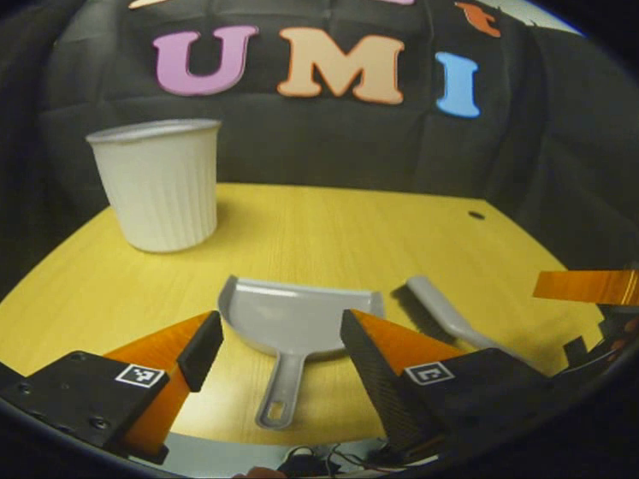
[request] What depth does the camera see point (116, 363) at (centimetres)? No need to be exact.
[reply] Point (116, 363) sits about 6cm away.
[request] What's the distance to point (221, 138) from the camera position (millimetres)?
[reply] It's about 538mm away.
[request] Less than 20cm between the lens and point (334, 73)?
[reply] no
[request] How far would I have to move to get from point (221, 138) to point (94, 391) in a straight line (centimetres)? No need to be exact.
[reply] Just about 60cm.
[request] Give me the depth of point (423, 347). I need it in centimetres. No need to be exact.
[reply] Estimated at 10cm.
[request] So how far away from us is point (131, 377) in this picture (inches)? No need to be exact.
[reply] 2in.
